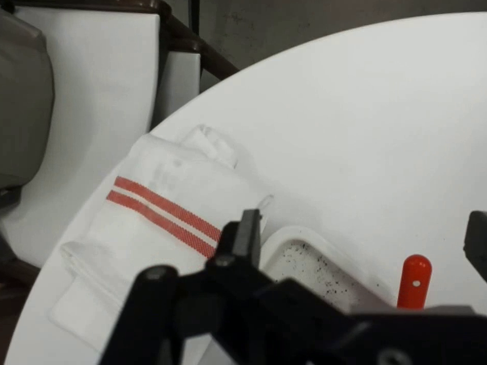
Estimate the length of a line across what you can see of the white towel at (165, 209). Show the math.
Real size ≈ 17.2 cm
Endpoints: (75, 278), (236, 156)
Size in pixels = √((236 - 75)² + (278 - 156)²) = 202 px
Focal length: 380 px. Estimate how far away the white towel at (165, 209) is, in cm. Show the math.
Distance from the camera = focal length · real size / size in pixels = 380 · 17.2 / 202 = 32.4 cm
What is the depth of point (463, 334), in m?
0.09
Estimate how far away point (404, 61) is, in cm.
34.7
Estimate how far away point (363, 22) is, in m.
1.15
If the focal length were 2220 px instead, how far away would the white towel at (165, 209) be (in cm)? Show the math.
Distance from the camera = focal length · real size / size in pixels = 2220 · 17.2 / 202 = 189.0 cm
